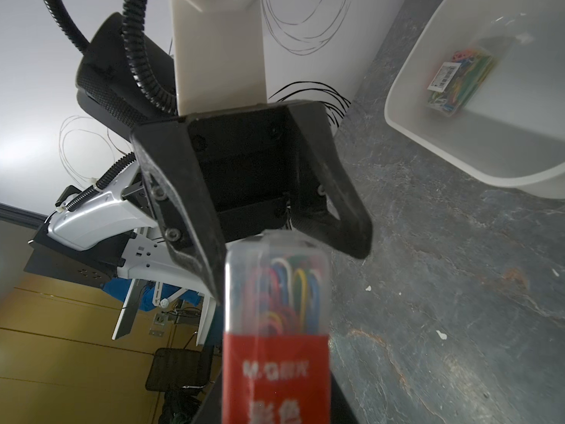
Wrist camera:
<question>In this picture, how far from the camera is pixel (526,362)? Report lengths in centimetres. Leave out the unit.</question>
<answer>19.8</answer>
<question>Distance of pixel (505,43) relative to pixel (219,379)? Report lengths in centimetres. Leave out the unit.</question>
<answer>40.4</answer>
<question>Tell me the distance between the camera and pixel (401,64). Report lengths in centimetres. Leave out the unit.</question>
<answer>46.6</answer>
<question>Please compute the straight-line distance between pixel (329,179) and pixel (526,362). Report lengths in centimetres. Leave out the unit.</question>
<answer>22.5</answer>
